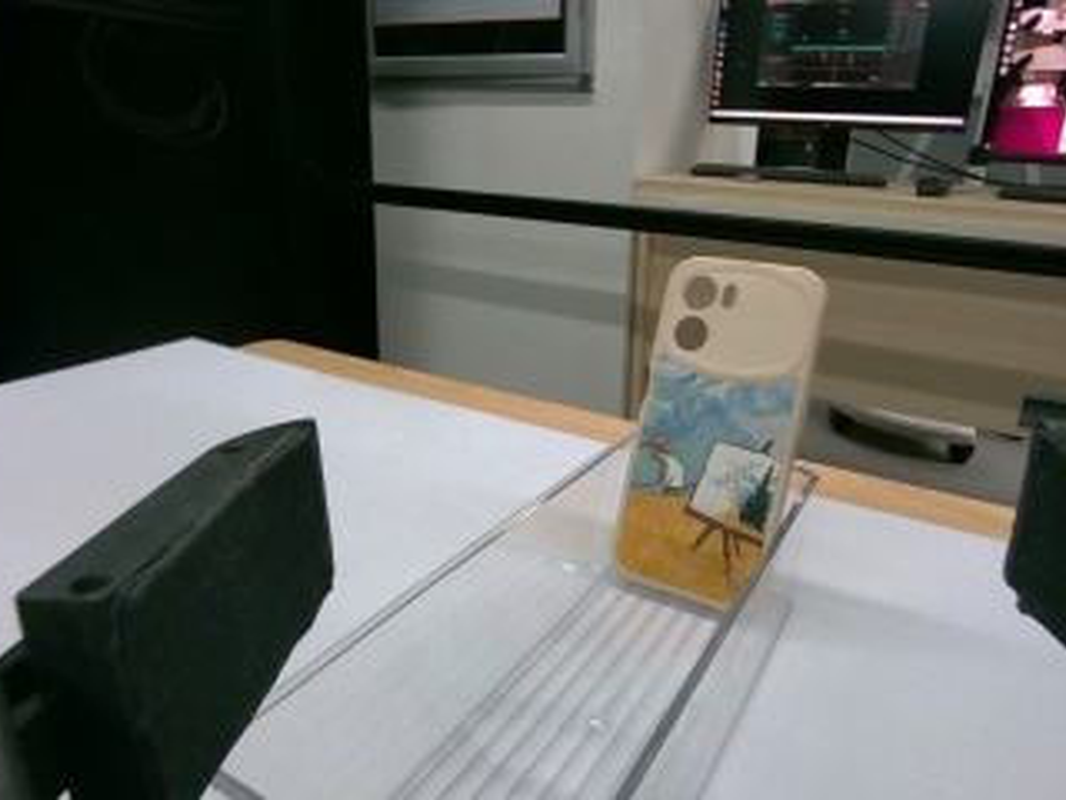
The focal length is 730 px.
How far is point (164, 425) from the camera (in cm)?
54.3
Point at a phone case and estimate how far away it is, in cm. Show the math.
Position in the image: (717, 435)
Edge pixels: (684, 597), (754, 261)
Size in the image = √((754 − 684)² + (597 − 261)²) = 343 px
Real size ≈ 16.8 cm
Depth = focal length × real size / size in the image = 730 × 16.8 / 343 = 35.8 cm
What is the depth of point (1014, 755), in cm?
27.5
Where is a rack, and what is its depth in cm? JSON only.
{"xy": [564, 701], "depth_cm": 29.0}
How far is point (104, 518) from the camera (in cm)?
41.5
